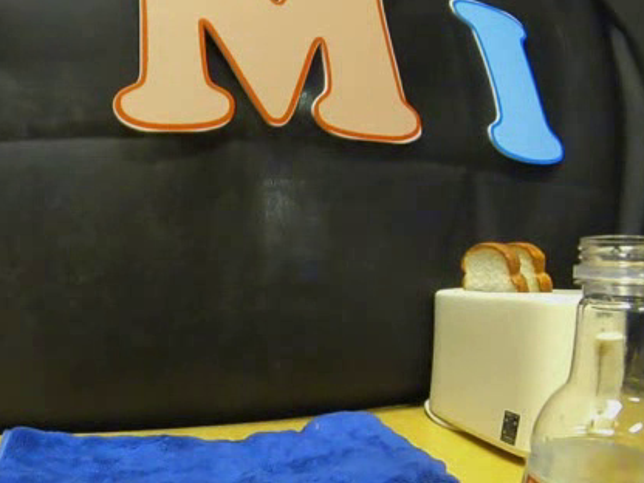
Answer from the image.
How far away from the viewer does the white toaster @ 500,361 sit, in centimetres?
41.9
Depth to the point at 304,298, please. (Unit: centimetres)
49.9
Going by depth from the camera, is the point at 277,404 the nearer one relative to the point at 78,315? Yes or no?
No
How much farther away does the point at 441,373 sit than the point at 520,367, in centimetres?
12.7
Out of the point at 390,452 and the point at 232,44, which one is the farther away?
point at 232,44
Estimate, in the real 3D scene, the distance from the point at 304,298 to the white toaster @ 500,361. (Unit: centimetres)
20.6
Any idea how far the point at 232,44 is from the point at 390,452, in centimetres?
42.0
